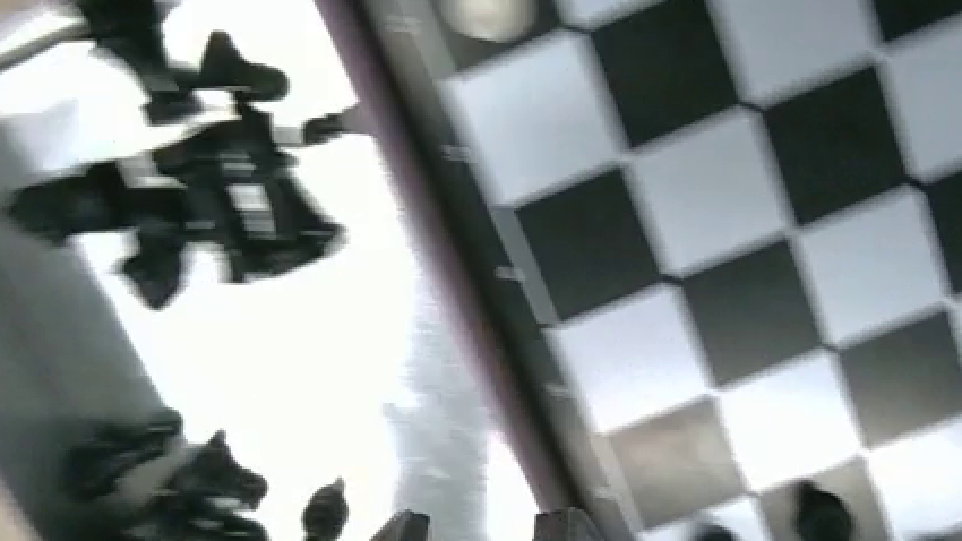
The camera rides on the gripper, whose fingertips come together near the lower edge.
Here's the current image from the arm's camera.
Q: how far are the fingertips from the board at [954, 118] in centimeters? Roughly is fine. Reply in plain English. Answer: From the fingertips, the distance to the board comes to 16 cm.
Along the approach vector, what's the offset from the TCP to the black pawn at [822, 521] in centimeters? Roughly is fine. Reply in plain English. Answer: The gripper's remaining advance to be level with the black pawn at [822, 521] is 6 cm.
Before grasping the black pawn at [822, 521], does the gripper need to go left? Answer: no
